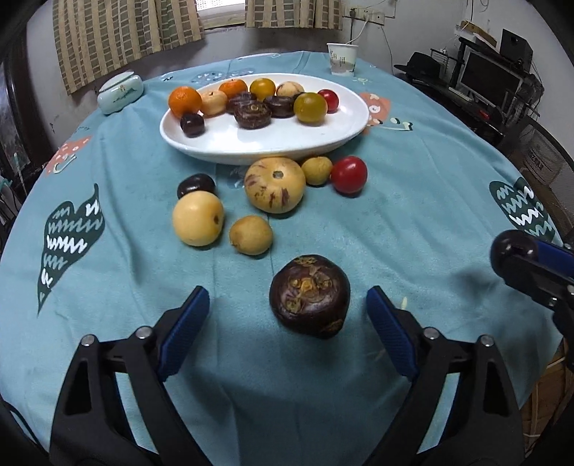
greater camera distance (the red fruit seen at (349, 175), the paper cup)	paper cup
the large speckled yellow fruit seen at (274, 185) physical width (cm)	4.5
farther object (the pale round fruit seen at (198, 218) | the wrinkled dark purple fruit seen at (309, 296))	pale round fruit
